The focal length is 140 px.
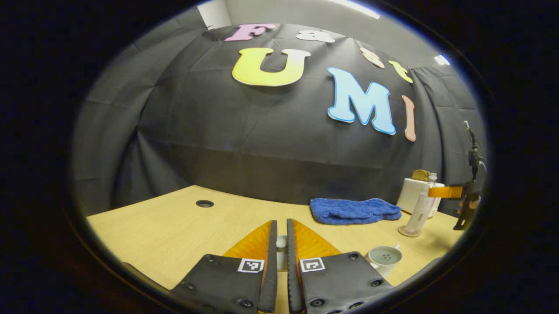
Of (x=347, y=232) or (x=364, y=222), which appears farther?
(x=364, y=222)

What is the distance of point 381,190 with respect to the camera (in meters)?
0.523

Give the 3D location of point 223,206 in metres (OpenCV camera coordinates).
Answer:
(-0.173, 0.161, 0.390)

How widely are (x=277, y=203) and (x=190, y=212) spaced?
0.312m

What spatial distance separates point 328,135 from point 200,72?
2.192 feet

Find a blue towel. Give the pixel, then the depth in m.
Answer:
[355, 210], 0.387 m

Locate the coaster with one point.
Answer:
(408, 232)

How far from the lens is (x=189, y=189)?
18.03 inches

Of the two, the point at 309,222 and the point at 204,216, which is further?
the point at 309,222

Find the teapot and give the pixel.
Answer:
(384, 257)

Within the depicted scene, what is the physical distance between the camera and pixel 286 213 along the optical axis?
41.9cm

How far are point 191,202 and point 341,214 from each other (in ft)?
1.533

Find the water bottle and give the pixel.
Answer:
[419,211]

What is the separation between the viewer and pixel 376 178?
51.6 centimetres

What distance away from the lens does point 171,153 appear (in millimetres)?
476

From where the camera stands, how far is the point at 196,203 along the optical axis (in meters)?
0.363

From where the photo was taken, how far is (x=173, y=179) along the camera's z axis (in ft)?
1.607

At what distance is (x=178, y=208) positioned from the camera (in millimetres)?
292

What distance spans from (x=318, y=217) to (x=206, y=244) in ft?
1.034

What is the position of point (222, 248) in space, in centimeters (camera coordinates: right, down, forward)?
(-10.3, 18.2, 19.3)
